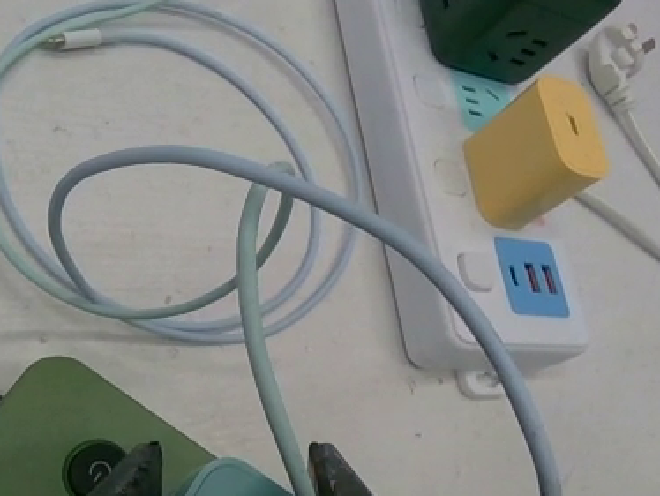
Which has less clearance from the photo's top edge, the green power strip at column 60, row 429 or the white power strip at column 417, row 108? the white power strip
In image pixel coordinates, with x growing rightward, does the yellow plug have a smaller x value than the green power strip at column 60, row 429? no
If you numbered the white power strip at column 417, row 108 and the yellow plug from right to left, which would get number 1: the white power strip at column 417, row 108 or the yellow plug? the yellow plug
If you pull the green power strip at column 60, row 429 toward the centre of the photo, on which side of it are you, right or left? right
